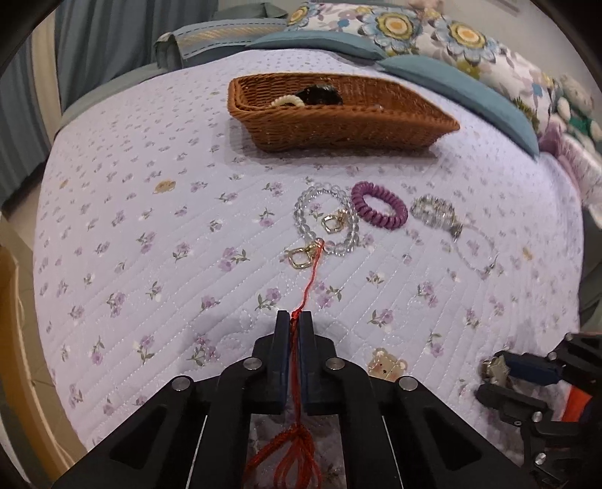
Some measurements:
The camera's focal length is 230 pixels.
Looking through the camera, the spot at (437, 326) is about 12.5 cm away.
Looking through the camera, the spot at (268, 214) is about 17.2 cm away.
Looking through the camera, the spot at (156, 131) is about 26.3 cm away.
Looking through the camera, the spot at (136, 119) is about 30.5 cm away.
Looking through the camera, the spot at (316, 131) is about 20.9 cm away.
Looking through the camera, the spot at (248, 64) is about 56.8 cm away.
